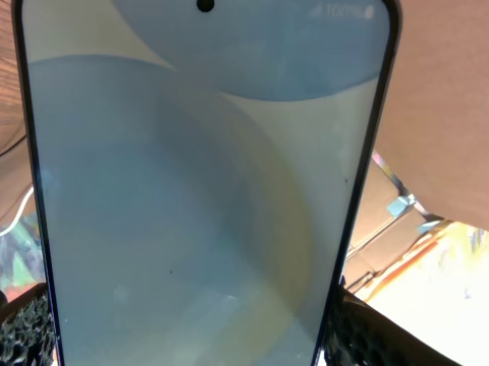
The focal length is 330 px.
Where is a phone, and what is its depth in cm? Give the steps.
Pixel: (202, 101)
Edge pixels: (34, 183), (362, 183)
Apparent size = 362 - 34 = 328 px
Physical size: about 7.4 cm
Distance = focal length * physical size / apparent size = 330 * 7.4 / 328 = 7.4 cm
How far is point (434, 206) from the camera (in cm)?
87.1
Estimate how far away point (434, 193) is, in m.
0.808
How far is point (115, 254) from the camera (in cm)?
8.1
